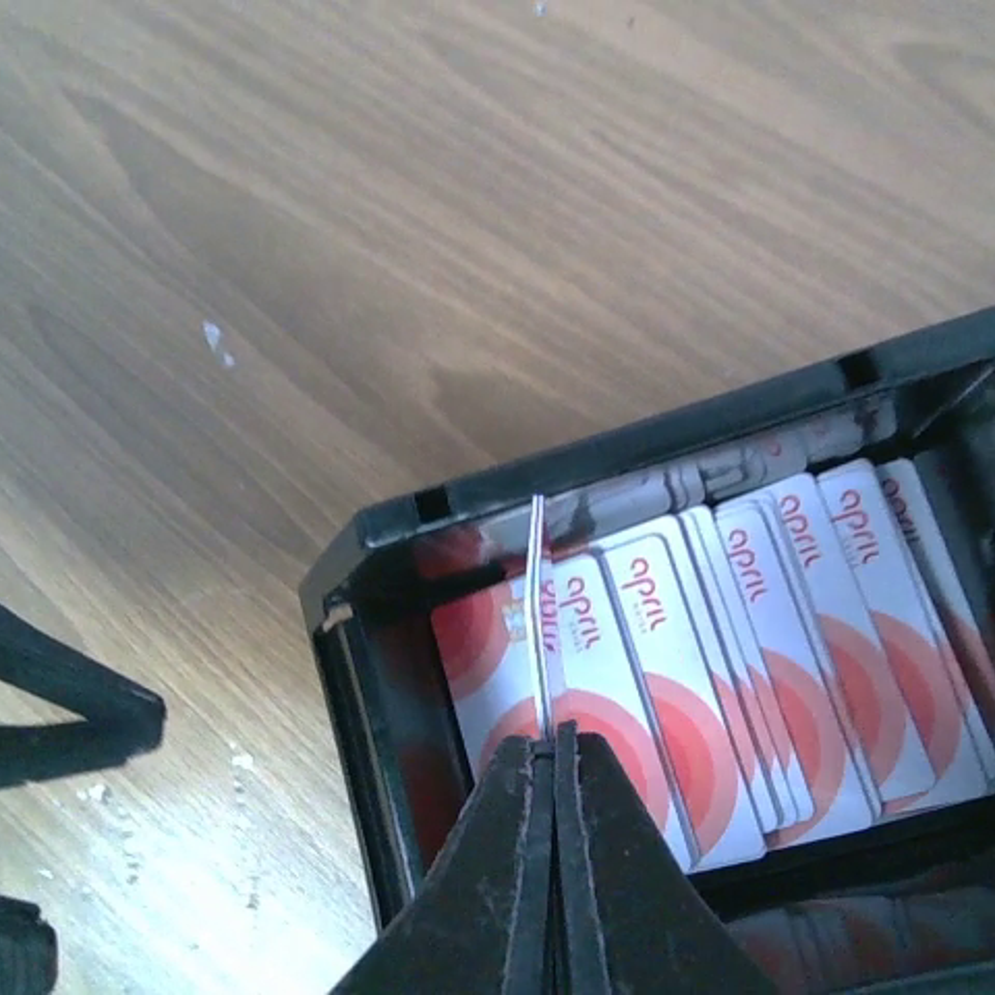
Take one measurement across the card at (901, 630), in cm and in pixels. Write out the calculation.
Real span ~ 8.8 cm
Opposite edges: (866, 460), (938, 805)
Span in the image = sqrt((938 - 866)**2 + (805 - 460)**2) = 352 px
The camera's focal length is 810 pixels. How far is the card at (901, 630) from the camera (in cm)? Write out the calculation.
Distance from the camera = focal length * real span / span in the image = 810 * 8.8 / 352 = 20.3 cm
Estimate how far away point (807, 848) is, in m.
0.209
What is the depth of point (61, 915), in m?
0.250
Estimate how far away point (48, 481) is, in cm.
27.7
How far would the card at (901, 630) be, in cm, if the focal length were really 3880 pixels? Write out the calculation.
Distance from the camera = focal length * real span / span in the image = 3880 * 8.8 / 352 = 97.0 cm
